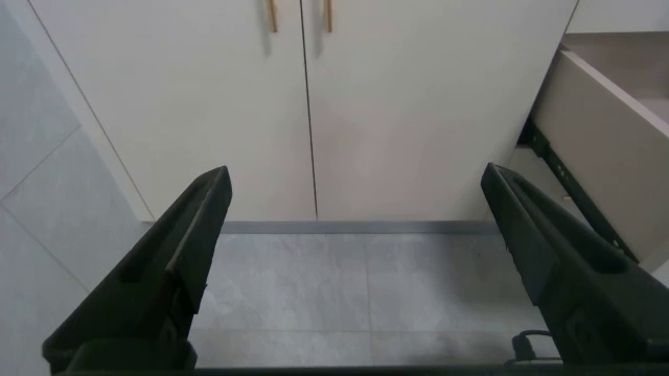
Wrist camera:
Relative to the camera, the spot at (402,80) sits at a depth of 580 mm.
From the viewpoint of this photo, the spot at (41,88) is 552 mm away.
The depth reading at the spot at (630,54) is 559 mm.
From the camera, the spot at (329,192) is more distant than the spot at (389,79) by 205 mm.
